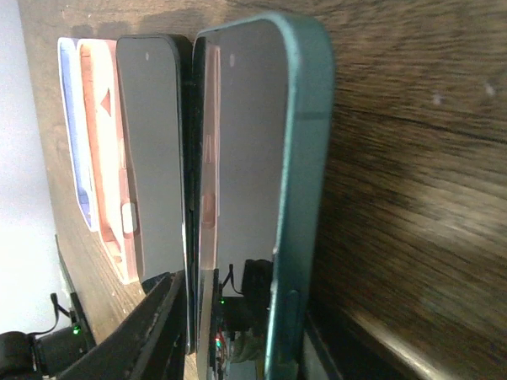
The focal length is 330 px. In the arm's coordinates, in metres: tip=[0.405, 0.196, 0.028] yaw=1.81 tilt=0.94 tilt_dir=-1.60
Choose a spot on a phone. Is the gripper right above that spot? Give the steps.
Phone: at (264, 67)
Where the gripper would land: (241, 296)
Offset right in the image ≈ 0.012 m
Offset up in the image ≈ 0.062 m
Image right, in the arm's axes = (cos(yaw), sin(yaw)) = (cos(1.81), sin(1.81)) = (-0.237, 0.972)
Image up, in the arm's axes = (-sin(yaw), cos(yaw)) = (-0.972, -0.237)
Move = offset right × image right + offset up × image up = 0.012 × (-0.237, 0.972) + 0.062 × (-0.972, -0.237) = (-0.063, -0.003) m
New position = tip + move = (0.405, 0.196) + (-0.063, -0.003) = (0.342, 0.193) m
Length of the move = √((-0.063)² + (-0.003)²) = 0.063 m
Lined up (within 0.02 m)? 0.063 ≥ 0.02, so no
